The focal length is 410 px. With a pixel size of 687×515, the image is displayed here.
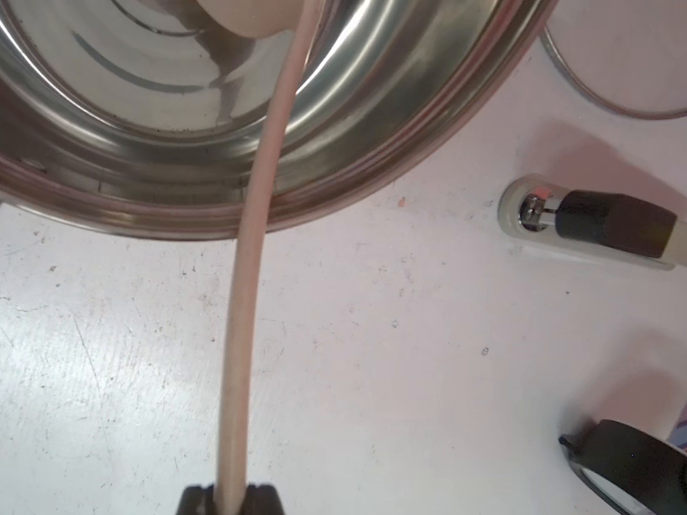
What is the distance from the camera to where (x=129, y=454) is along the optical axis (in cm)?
24.0

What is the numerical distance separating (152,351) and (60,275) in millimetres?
70

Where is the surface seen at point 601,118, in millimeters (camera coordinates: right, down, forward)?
(165, -86, 333)

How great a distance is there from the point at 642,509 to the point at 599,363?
9.6 cm

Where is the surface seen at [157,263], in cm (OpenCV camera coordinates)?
(-11.2, 0.4, 22.8)

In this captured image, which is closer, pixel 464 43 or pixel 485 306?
pixel 464 43

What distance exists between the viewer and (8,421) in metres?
0.206

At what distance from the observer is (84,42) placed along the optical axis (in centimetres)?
19.2

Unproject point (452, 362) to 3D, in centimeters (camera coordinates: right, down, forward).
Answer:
(7.5, 7.3, 32.6)

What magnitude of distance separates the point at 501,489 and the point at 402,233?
22.5 cm

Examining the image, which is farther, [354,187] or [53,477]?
[53,477]

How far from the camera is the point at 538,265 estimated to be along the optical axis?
0.339 metres

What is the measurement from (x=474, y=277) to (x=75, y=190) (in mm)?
271

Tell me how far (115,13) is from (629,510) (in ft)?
1.506

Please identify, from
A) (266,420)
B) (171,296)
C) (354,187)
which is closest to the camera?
(354,187)

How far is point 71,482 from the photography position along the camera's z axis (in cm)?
22.8

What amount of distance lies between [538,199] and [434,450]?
0.184m

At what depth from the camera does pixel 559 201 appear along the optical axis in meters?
0.298

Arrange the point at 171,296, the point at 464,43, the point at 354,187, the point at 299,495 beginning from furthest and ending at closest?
the point at 299,495 → the point at 171,296 → the point at 464,43 → the point at 354,187

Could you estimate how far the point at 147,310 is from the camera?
0.230 m

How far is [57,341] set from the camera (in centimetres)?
21.1

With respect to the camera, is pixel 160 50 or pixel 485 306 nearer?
pixel 160 50

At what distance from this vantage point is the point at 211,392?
0.841 ft
